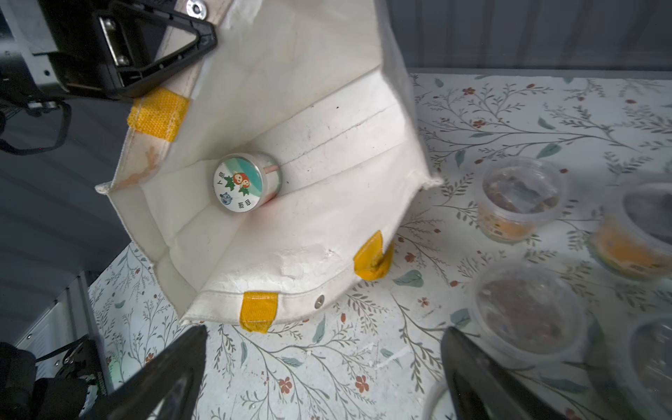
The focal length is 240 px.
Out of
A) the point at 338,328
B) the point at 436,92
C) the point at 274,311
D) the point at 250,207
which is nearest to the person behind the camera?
the point at 274,311

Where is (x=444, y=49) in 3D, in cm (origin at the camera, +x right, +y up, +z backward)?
(21.9, 27.2, -43.6)

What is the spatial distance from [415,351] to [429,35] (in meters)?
0.48

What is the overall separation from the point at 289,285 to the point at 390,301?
117 millimetres

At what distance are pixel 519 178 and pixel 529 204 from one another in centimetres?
2.8

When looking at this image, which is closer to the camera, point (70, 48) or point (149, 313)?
point (70, 48)

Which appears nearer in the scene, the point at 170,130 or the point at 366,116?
the point at 170,130

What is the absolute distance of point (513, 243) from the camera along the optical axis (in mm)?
256

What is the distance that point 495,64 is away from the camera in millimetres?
405

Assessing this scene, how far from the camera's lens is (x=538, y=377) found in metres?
0.20

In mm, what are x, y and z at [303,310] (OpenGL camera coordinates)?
(-23, -96, -234)

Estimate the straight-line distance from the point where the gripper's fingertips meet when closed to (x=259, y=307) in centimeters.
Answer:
17.6

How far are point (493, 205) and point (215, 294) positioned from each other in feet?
0.97

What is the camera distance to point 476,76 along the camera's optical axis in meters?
0.41

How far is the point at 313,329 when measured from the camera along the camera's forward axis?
0.941 feet

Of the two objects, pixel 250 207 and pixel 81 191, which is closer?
pixel 250 207

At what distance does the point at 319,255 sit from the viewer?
27.4cm

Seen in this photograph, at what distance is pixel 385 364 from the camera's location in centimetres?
24.3

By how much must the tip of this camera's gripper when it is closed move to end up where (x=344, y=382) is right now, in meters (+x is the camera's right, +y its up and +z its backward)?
(0.018, -0.122, -0.152)

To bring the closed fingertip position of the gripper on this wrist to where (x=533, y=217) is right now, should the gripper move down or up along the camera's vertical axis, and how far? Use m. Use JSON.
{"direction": "up", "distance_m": 0.042}

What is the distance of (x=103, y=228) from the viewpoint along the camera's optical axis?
1.730ft

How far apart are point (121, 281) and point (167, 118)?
0.43m

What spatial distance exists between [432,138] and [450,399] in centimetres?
31.4

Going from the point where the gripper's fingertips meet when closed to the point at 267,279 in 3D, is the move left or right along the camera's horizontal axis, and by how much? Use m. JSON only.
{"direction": "left", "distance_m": 0.068}

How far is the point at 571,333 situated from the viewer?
0.16 metres

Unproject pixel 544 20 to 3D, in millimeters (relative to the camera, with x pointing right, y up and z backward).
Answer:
(307, 244, -331)

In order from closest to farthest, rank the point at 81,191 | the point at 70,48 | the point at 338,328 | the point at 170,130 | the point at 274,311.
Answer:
the point at 70,48 → the point at 170,130 → the point at 274,311 → the point at 338,328 → the point at 81,191
